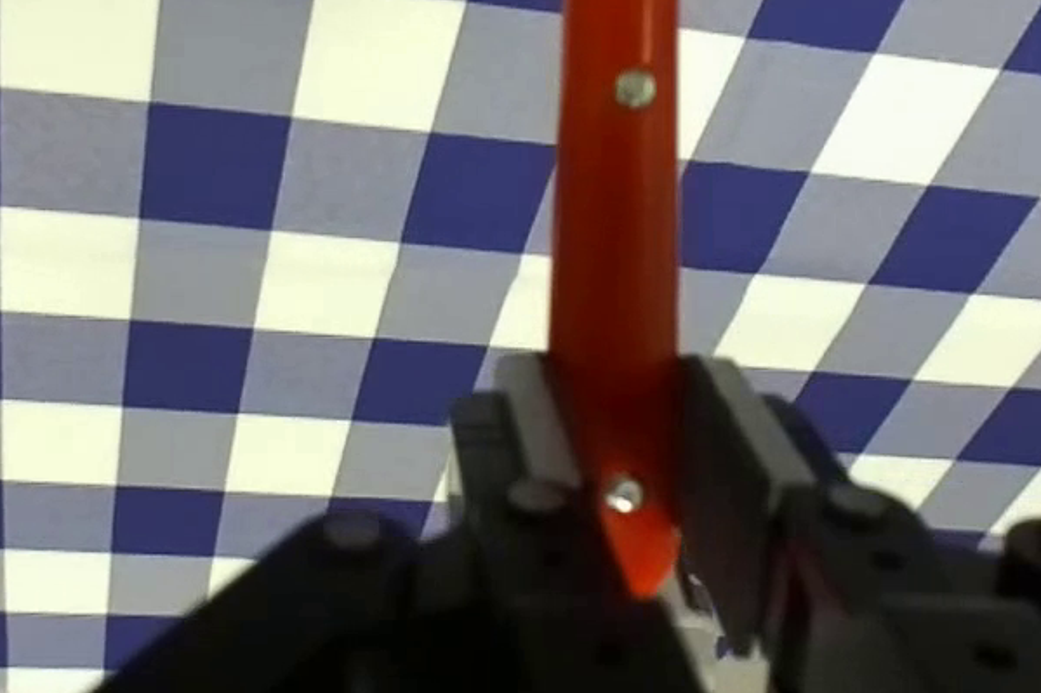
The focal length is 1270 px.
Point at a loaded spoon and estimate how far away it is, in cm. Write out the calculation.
Position in the image: (614, 136)
Edge pixels: (558, 136), (678, 136)
Size in pixels = 678 - 558 = 120 px
True size: about 1.5 cm
Distance from the camera = focal length * true size / size in pixels = 1270 * 1.5 / 120 = 15.9 cm
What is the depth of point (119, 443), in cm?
45.6
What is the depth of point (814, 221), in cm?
40.6
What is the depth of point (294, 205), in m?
0.385
